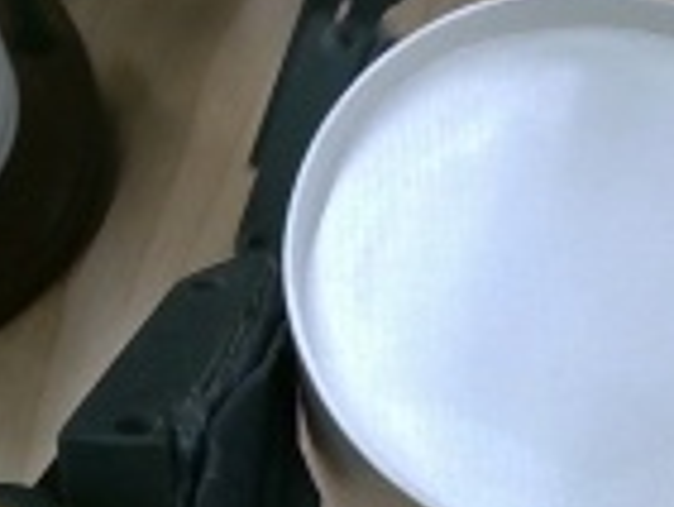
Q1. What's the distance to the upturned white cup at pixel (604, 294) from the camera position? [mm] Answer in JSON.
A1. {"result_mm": 85}

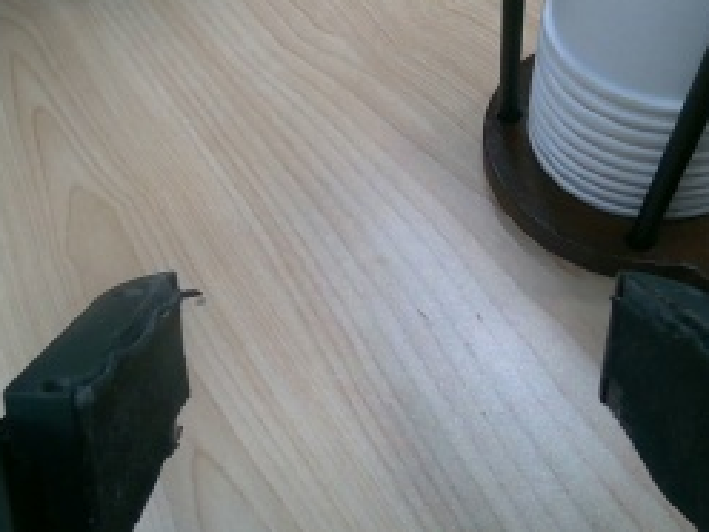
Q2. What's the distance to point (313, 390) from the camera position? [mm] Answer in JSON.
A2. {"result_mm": 188}

